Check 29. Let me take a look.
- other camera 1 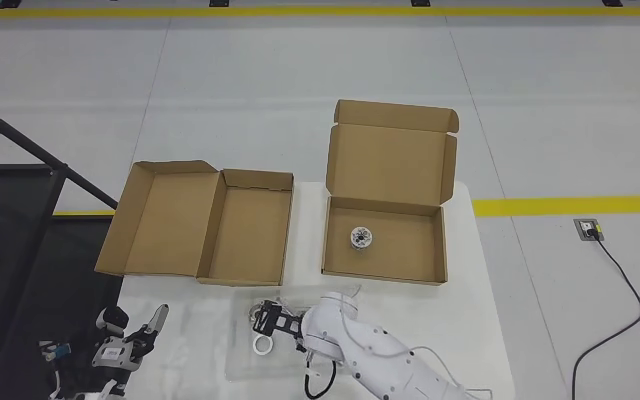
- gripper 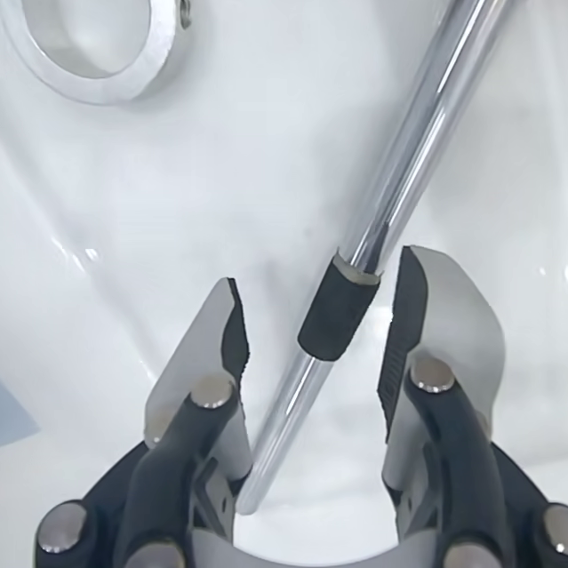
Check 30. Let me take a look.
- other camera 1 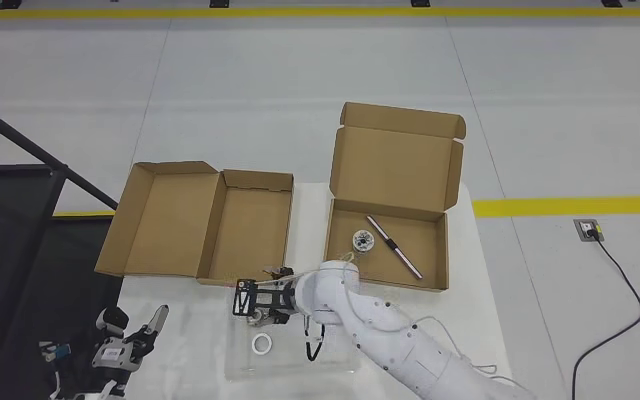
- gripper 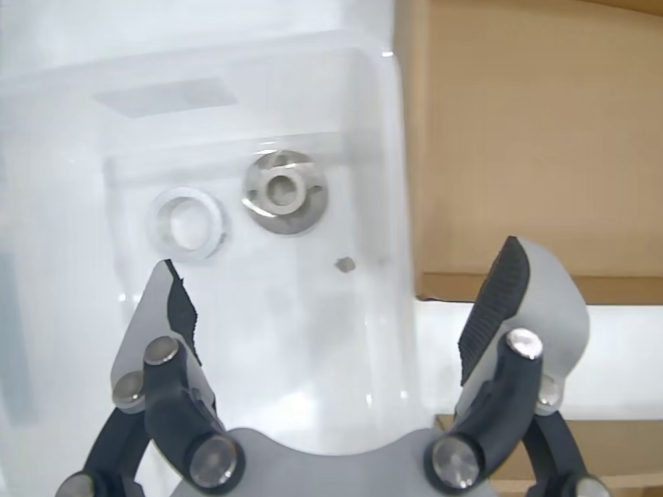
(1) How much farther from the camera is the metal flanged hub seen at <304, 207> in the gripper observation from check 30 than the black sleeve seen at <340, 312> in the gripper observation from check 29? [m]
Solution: 0.075
